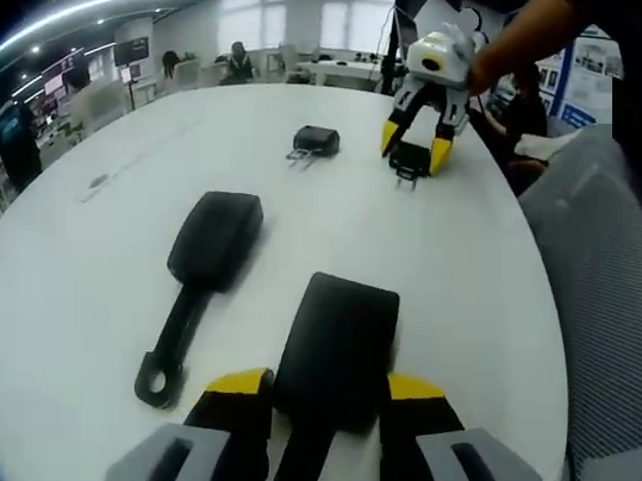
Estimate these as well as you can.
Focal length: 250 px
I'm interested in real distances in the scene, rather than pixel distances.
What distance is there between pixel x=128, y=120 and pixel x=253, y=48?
4.504 metres
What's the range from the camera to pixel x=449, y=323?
0.150 metres
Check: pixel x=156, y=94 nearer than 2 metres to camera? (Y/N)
N
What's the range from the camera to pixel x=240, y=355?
0.129 metres
